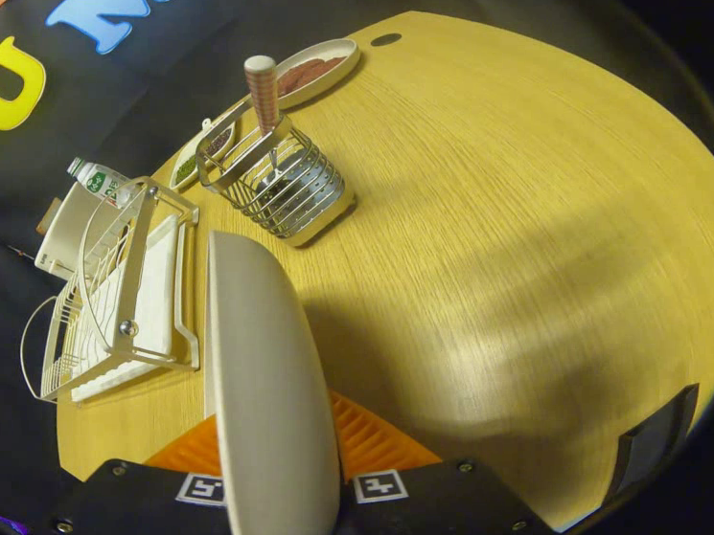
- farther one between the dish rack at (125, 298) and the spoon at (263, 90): the dish rack
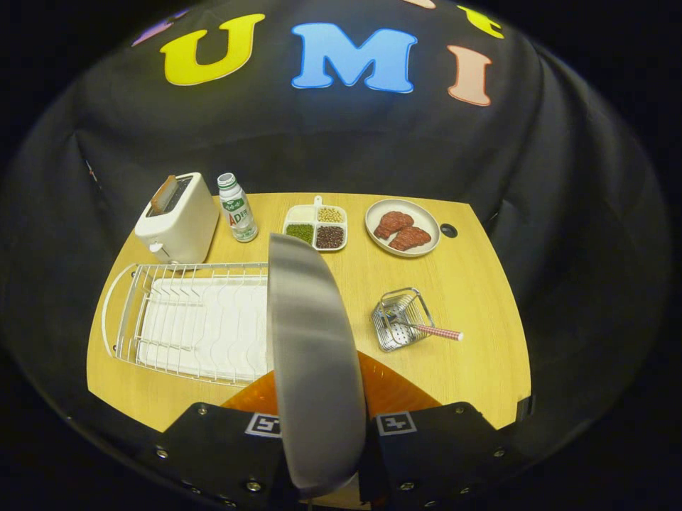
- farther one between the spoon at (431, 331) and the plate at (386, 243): the plate
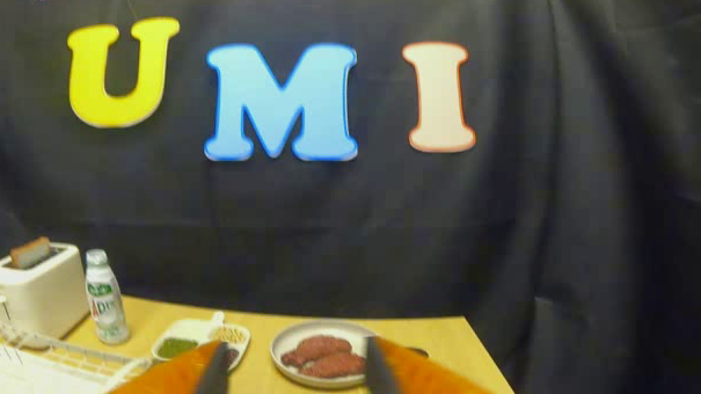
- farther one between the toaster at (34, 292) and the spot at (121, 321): the spot at (121, 321)
